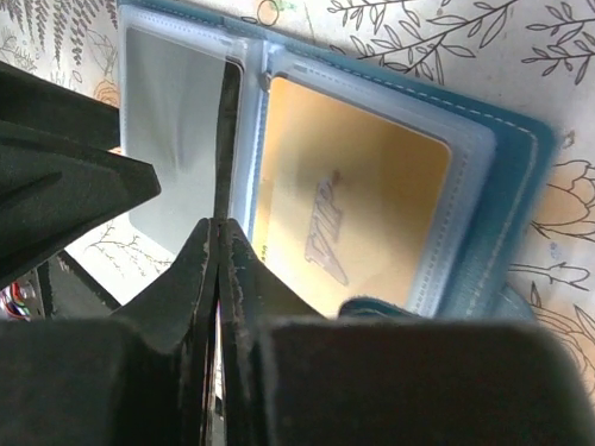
Q: On which side, left or right, of the fingers is the gold card at (352,169)? Answer in a sentence.
A: I'm going with right.
